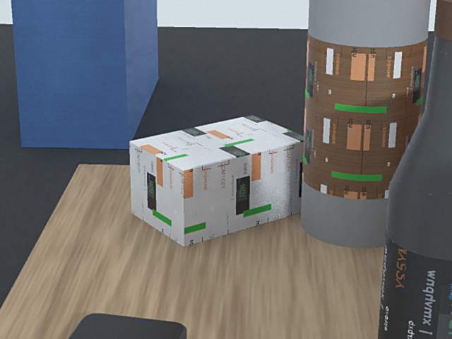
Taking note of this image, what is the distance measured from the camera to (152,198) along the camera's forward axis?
0.74 meters

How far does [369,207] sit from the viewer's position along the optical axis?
0.70 metres

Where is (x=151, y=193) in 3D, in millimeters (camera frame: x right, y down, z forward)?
(-58, 19, 739)

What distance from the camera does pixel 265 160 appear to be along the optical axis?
2.418 ft

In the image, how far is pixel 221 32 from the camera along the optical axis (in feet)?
15.91

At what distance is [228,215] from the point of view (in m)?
0.73

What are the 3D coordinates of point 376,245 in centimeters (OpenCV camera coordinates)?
(11.4, 5.7, 71.6)

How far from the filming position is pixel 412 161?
1.455 ft

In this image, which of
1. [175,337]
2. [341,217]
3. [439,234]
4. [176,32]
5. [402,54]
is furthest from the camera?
[176,32]

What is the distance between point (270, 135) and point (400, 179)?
0.32 metres

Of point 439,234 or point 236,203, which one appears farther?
point 236,203

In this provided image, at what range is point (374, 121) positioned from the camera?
0.68m

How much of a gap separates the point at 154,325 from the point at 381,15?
0.26 meters

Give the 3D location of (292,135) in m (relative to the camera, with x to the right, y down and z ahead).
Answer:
(0.053, -0.027, 0.766)

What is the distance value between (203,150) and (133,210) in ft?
0.28

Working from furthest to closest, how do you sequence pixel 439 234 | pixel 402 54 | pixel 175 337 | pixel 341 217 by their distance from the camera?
pixel 341 217, pixel 402 54, pixel 175 337, pixel 439 234

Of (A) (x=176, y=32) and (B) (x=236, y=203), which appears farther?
(A) (x=176, y=32)

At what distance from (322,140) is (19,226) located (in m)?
1.99

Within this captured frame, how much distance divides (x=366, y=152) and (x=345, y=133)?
21 millimetres

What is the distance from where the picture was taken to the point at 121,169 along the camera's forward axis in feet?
2.85

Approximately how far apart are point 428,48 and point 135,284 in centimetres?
408.0

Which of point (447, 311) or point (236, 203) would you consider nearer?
point (447, 311)

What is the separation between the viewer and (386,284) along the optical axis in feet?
1.54
